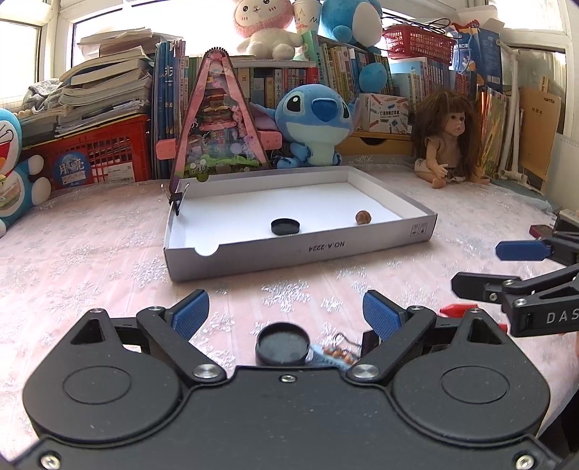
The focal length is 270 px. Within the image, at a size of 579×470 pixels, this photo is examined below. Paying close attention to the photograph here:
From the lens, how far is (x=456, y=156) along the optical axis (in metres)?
0.552

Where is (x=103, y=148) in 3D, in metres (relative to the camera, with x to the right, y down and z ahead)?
(-0.379, -0.164, 0.442)

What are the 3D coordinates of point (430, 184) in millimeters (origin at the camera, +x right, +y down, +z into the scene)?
(318, -97, 538)

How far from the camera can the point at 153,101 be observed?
0.456 m

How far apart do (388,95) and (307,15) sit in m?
0.288

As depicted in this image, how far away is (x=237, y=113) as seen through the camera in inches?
16.90

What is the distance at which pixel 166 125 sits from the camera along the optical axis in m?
0.487

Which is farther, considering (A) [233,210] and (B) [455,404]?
(A) [233,210]

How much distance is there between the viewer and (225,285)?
0.759 ft

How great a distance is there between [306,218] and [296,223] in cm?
3.6

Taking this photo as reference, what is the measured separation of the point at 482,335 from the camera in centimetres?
7.3

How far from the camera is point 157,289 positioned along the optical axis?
21.9cm

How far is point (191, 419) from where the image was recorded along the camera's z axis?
0.042 metres

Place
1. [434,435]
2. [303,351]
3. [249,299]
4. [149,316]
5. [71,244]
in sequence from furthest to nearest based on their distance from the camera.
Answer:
[71,244] → [249,299] → [303,351] → [149,316] → [434,435]

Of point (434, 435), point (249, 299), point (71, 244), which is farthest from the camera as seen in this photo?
point (71, 244)

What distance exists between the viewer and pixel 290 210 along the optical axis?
380 mm

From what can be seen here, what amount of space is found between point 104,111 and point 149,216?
0.883 feet

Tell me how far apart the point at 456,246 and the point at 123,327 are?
1.160 ft

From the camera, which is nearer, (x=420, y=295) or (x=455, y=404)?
(x=455, y=404)

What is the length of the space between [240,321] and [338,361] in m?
0.081

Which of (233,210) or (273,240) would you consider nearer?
(273,240)

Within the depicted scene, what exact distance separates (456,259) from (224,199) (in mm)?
342

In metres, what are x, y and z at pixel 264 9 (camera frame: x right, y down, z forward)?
(-0.058, -0.536, 0.500)
